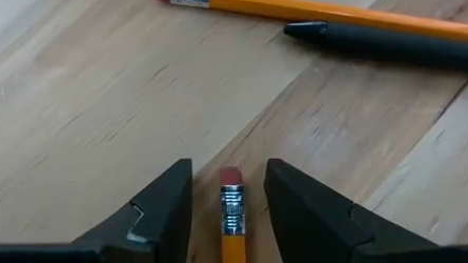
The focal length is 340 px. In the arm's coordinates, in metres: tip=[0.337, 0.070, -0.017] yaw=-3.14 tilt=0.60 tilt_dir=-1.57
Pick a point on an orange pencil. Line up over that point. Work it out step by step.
Orange pencil: pixel (232, 241)
Spot straight below the gripper: (236, 178)
Gap right in the picture ≈ -0.002 m
Gap up in the picture ≈ -0.019 m
Picture right, in the arm's axes = (cos(yaw), sin(yaw)) = (cos(-3.14), sin(-3.14)) = (-1.000, -0.002)
Picture up, in the arm's axes = (-sin(yaw), cos(yaw)) = (0.002, -1.000)
Move = gap right * picture right + gap up * picture up = -0.002 * (-1.000, -0.002) + (-0.019) * (0.002, -1.000) = (0.002, 0.019) m
Goal = tip + move = (0.337, 0.070) + (0.002, 0.019) = (0.339, 0.089) m
Length of the move = sqrt(0.002^2 + 0.019^2) = 0.019 m
Lined up before the move (within 0.02 m)? 0.019 < 0.02, so yes
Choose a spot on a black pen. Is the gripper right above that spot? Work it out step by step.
Black pen: pixel (413, 45)
Spot straight below the gripper: (236, 178)
Gap right in the picture ≈ 0.058 m
Gap up in the picture ≈ 0.042 m
Picture right, in the arm's axes = (cos(yaw), sin(yaw)) = (cos(-3.14), sin(-3.14)) = (-1.000, -0.002)
Picture up, in the arm's axes = (-sin(yaw), cos(yaw)) = (0.002, -1.000)
Move = gap right * picture right + gap up * picture up = 0.058 * (-1.000, -0.002) + 0.042 * (0.002, -1.000) = (-0.058, -0.042) m
Goal = tip + move = (0.337, 0.070) + (-0.058, -0.042) = (0.279, 0.028) m
Length of the move = sqrt((-0.058)^2 + (-0.042)^2) = 0.072 m
Lined up (within 0.02 m)? 0.072 >= 0.02, so no
